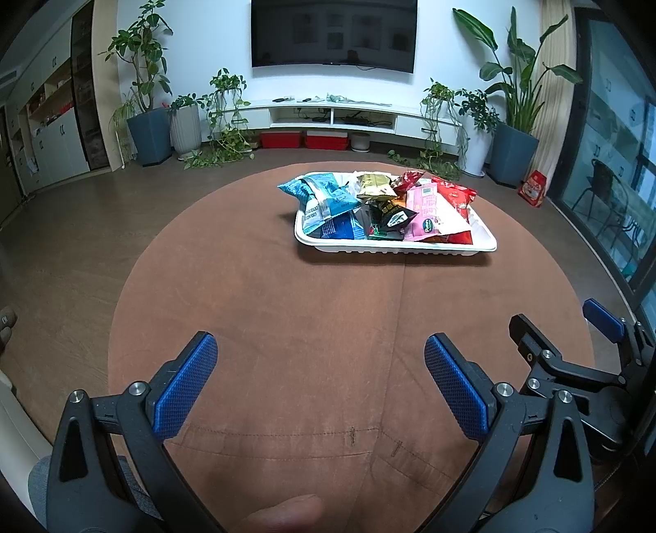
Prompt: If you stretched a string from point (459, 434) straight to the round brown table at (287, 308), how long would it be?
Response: The distance is about 19.6 cm.

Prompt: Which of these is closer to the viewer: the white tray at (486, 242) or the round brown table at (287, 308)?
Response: Looks like the round brown table.

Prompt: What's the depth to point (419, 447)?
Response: I'd estimate 14.4 cm.

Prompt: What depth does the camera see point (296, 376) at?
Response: Looks like 19.0 cm.

